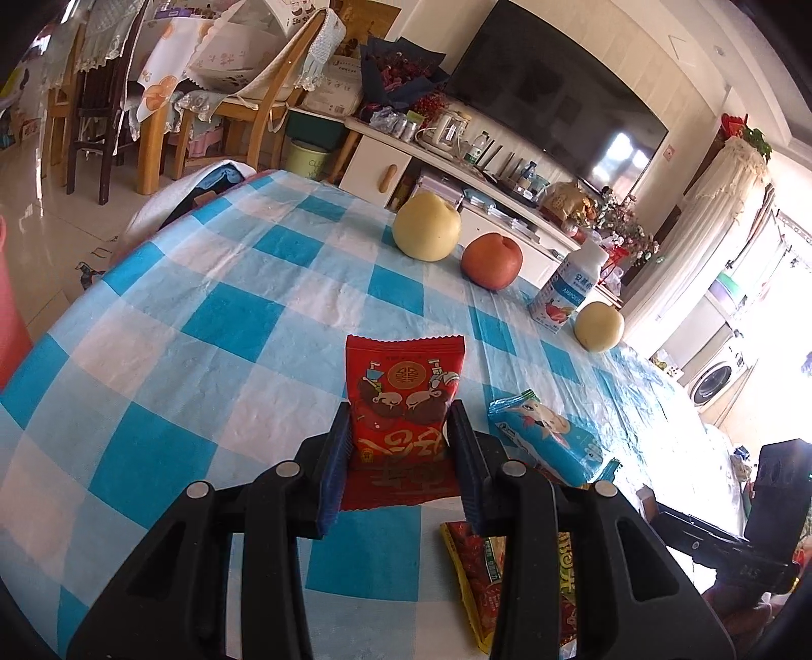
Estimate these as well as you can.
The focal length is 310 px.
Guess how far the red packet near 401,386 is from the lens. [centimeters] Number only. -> 11.5
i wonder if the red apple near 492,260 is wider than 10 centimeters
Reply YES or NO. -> NO
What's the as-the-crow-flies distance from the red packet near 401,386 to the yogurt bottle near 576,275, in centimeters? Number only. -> 33.7
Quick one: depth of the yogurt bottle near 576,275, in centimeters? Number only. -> 34.9
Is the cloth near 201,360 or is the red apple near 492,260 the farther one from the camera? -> red apple
